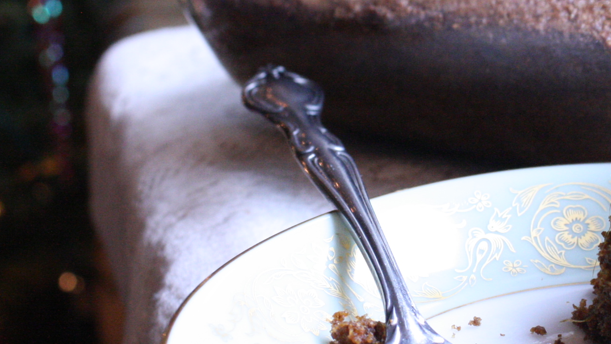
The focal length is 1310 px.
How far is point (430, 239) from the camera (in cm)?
30.2
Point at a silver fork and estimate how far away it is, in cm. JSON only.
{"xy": [407, 338], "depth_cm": 26.5}
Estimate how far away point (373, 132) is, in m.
0.387
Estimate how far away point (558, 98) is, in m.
0.338
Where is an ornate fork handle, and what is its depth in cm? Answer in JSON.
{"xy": [336, 186], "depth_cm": 30.4}
